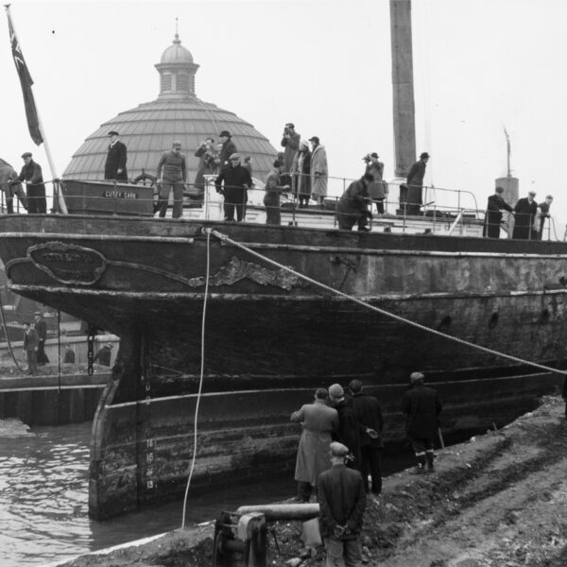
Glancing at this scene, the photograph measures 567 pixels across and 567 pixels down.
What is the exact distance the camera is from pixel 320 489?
9492mm

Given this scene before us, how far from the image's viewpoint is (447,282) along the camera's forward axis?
1648 centimetres

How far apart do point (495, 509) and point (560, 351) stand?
8637 millimetres

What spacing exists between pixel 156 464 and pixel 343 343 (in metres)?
3.10

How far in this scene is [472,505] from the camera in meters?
11.9

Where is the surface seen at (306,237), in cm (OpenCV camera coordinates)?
(31, -61, 1486)

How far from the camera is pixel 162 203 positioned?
15.2 meters

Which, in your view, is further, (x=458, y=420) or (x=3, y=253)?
(x=458, y=420)

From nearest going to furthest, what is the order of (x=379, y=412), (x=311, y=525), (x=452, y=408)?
(x=311, y=525) → (x=379, y=412) → (x=452, y=408)

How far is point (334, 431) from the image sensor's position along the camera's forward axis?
11.7m

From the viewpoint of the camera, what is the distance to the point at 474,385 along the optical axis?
59.0ft

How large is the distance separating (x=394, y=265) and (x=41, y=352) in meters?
13.7

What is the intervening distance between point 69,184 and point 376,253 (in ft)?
14.0

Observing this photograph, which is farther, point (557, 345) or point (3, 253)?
point (557, 345)

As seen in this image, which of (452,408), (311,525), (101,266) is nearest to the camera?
(311,525)

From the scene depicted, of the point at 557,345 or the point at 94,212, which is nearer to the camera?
the point at 94,212

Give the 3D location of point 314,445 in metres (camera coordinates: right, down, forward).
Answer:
(0.32, 1.70, 11.70)

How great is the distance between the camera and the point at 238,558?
9672 millimetres

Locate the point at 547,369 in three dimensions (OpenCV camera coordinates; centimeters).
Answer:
(350, 113, 1478)

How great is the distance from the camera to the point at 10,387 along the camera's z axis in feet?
78.0

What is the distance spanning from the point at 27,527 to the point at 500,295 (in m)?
7.90

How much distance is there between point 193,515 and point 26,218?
14.4 feet

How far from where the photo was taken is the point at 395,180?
2006 centimetres
